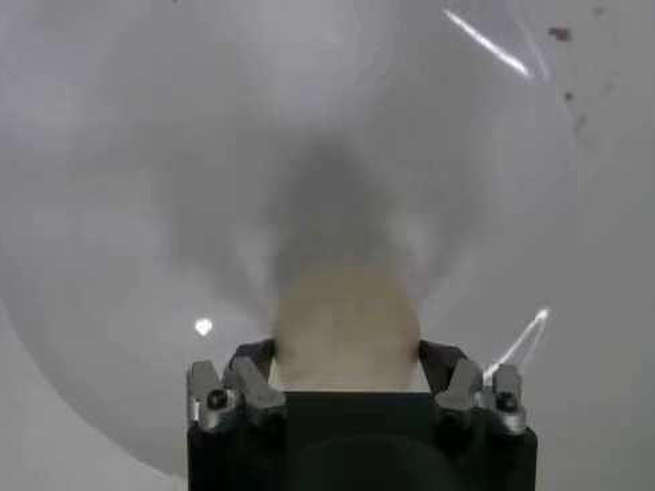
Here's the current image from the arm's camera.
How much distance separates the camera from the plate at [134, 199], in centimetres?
23.5 centimetres
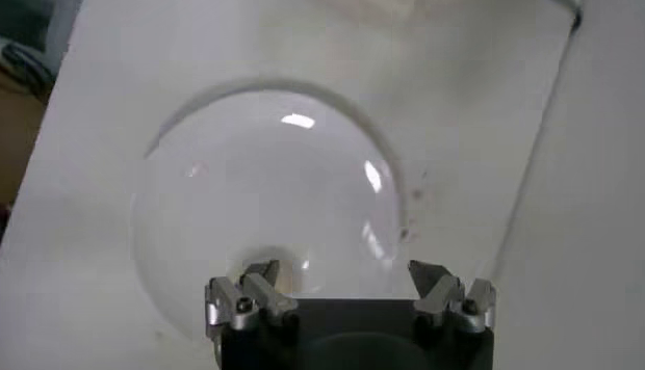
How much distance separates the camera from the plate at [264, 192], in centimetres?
42.0 centimetres
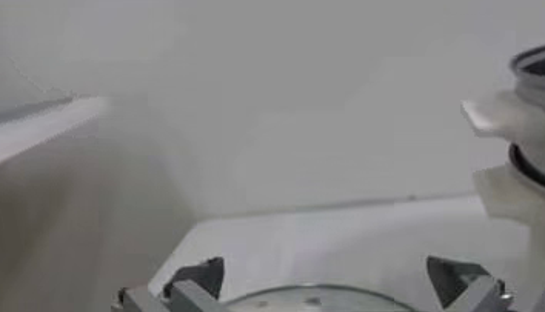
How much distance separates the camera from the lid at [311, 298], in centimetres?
50.4 centimetres
